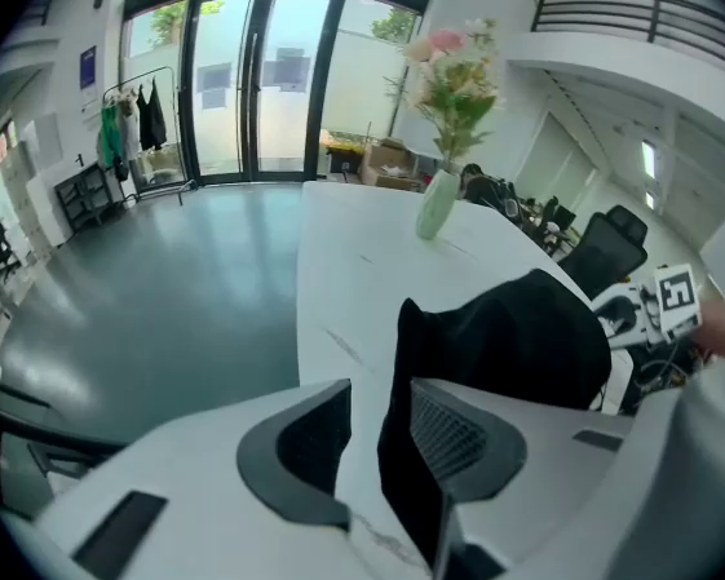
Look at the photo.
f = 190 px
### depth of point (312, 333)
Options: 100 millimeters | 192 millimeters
192 millimeters

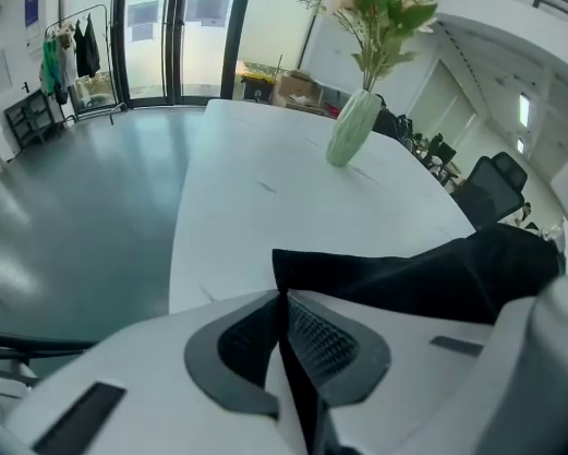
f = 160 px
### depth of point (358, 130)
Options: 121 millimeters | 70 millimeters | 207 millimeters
207 millimeters

